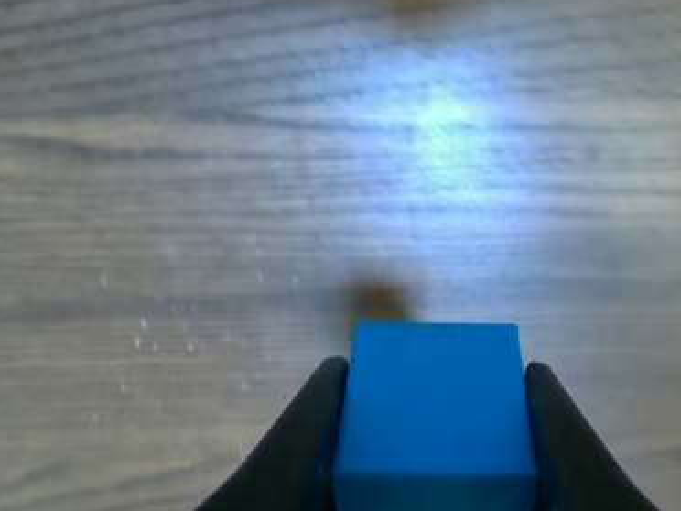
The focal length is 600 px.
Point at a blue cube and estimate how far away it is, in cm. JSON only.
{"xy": [434, 460], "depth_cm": 7.3}
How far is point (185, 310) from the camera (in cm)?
23.1
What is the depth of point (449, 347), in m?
0.088
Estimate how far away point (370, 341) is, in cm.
8.8
